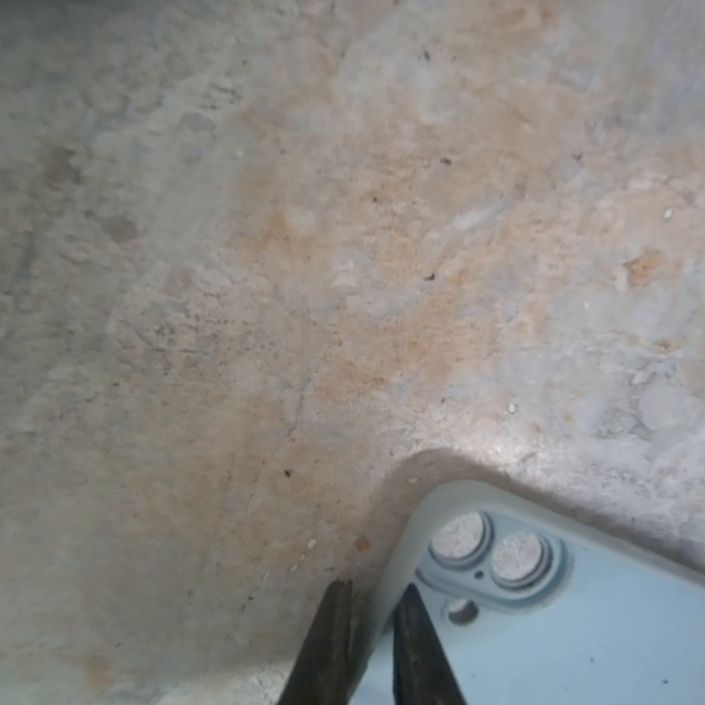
Aligning the TCP with the light blue phone case seen at x=610, y=623 requires a shift to the right.
Seen from the hand camera, aiming at the light blue phone case seen at x=610, y=623 calls for a shift down.
